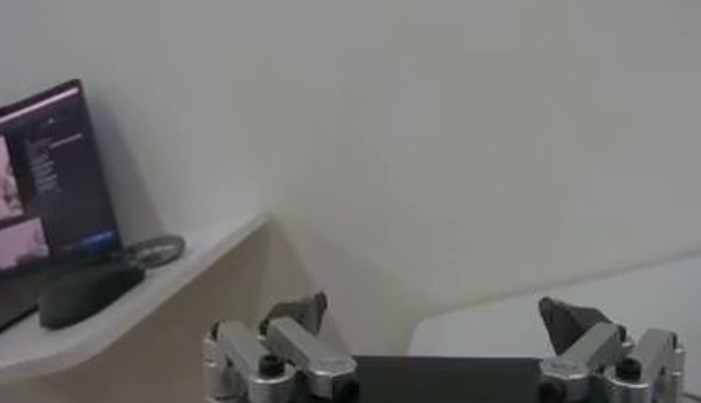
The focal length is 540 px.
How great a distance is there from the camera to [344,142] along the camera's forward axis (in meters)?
0.707

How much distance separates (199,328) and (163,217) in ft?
0.575

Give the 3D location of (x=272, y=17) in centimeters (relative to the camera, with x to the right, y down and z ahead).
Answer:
(-9.8, -23.4, 69.6)

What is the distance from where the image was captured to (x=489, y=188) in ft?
2.168

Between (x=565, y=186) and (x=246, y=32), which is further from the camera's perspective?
(x=246, y=32)

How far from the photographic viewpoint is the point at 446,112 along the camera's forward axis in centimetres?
65.5

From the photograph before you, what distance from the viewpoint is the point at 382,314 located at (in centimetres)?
75.0

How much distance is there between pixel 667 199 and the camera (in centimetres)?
59.9

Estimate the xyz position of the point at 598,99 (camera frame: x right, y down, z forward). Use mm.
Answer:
(287, -118, 597)

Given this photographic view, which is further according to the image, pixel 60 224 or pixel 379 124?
pixel 60 224

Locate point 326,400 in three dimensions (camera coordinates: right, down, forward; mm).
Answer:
(-6, 55, 155)

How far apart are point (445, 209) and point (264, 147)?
25.7cm

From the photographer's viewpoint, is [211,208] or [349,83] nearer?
[349,83]

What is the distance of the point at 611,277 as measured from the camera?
62.6cm

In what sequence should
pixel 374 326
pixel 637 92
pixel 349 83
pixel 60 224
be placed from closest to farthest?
pixel 637 92, pixel 349 83, pixel 374 326, pixel 60 224

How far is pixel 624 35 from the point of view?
1.875 ft

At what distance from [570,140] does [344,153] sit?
0.283 meters

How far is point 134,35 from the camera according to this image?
30.26 inches

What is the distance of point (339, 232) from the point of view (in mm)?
740

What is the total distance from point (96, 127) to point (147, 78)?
0.387 feet

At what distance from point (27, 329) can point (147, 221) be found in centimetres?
27.8

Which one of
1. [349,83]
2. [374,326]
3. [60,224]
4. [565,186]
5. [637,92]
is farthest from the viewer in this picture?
[60,224]

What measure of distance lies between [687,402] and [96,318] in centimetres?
51.5
